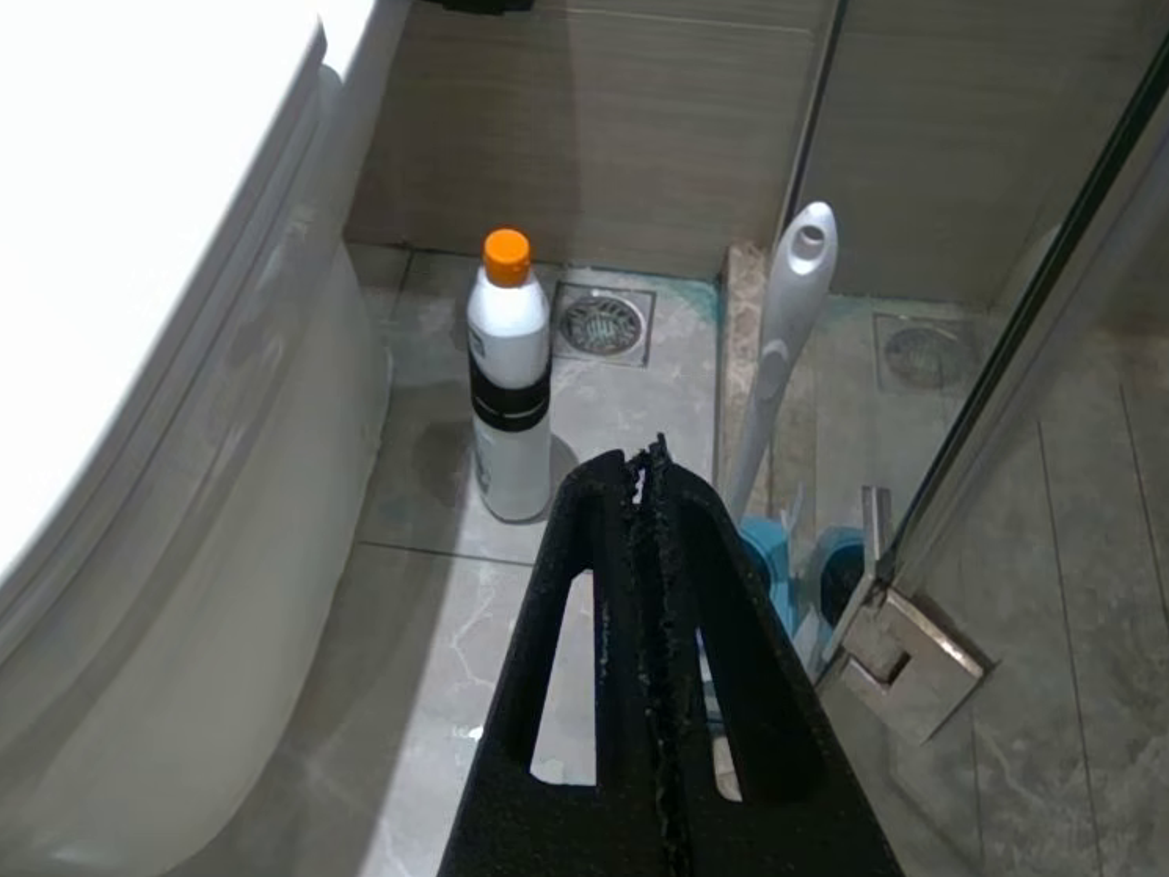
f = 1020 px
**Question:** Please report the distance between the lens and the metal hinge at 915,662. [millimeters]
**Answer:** Depth: 475 mm.

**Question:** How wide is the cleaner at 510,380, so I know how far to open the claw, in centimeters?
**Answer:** Around 6.2 cm across.

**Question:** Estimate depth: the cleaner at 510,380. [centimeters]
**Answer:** Roughly 74.8 cm.

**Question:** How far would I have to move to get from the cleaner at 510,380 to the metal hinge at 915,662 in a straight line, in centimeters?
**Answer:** Estimated: 37.9 cm.

